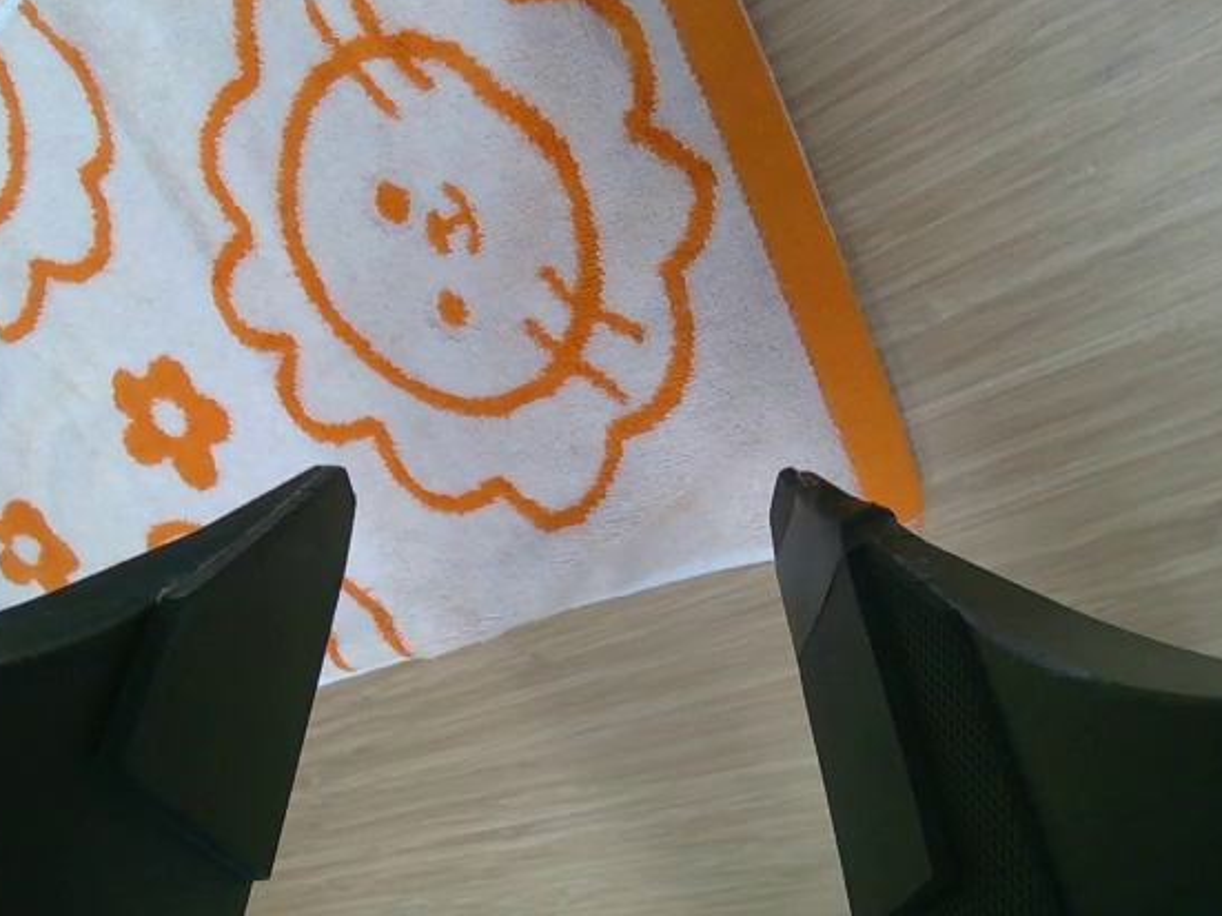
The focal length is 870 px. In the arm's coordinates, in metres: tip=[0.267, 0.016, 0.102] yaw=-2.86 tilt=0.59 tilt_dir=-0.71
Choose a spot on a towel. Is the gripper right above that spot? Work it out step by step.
Towel: pixel (380, 163)
Going straight down, the gripper lands at: (675, 334)
Gap right in the picture ≈ -0.085 m
Gap up in the picture ≈ 0.038 m
Picture right, in the arm's axes = (cos(yaw), sin(yaw)) = (cos(-2.86), sin(-2.86)) = (-0.961, -0.278)
Picture up, in the arm's axes = (-sin(yaw), cos(yaw)) = (0.278, -0.961)
Move = gap right · picture right + gap up · picture up = -0.085 · (-0.961, -0.278) + 0.038 · (0.278, -0.961) = (0.092, -0.013) m
Goal = tip + move = (0.267, 0.016) + (0.092, -0.013) = (0.359, 0.003) m
Distance to move = √(0.092² + (-0.013)²) = 0.093 m
Lined up (within 0.02 m)? 0.093 ≥ 0.02, so no
